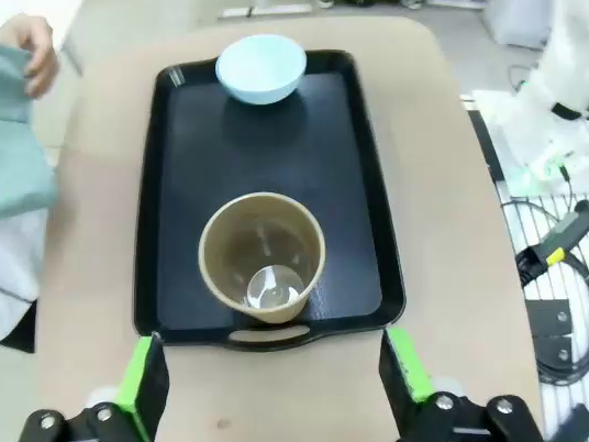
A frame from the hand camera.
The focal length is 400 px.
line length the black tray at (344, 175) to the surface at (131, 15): 2.119 m.
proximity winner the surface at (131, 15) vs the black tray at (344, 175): The black tray at (344, 175).
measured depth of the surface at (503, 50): 1.844 m.
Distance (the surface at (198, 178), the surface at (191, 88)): 0.158 m.
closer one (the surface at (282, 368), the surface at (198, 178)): The surface at (282, 368).
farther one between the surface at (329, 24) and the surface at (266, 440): The surface at (329, 24).
